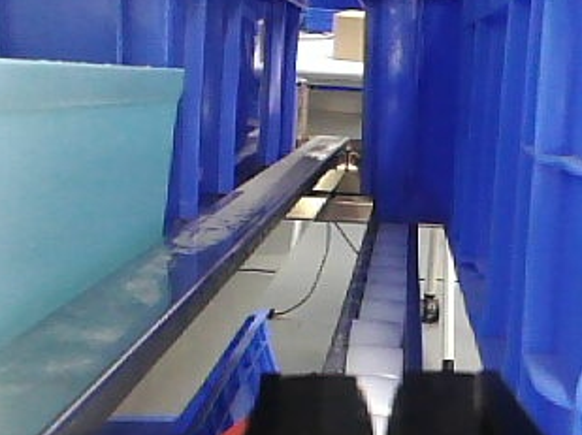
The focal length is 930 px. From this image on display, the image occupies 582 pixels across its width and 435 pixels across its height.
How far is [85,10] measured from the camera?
50.7cm

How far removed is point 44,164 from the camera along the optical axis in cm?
33.6

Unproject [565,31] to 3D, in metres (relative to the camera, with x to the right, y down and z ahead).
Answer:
(0.072, -0.049, 0.238)

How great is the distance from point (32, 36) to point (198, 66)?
0.089 metres

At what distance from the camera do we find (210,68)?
22.13 inches

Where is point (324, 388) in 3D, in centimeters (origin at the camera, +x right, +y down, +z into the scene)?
(0.4, 1.9, 10.5)

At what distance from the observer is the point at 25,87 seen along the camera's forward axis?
1.012 feet

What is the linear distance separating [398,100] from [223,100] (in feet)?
0.391

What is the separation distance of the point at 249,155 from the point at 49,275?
14.41 inches

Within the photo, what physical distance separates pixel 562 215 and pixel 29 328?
0.188m

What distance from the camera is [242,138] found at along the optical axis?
68.0cm

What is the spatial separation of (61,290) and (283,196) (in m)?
0.299

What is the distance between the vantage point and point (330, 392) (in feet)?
0.341

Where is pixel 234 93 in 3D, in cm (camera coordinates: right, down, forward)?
(-3.7, -8.2, 61.7)

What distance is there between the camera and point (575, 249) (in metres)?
0.232

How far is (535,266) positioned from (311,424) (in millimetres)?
168

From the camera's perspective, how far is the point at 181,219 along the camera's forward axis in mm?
534

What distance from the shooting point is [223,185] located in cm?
61.5
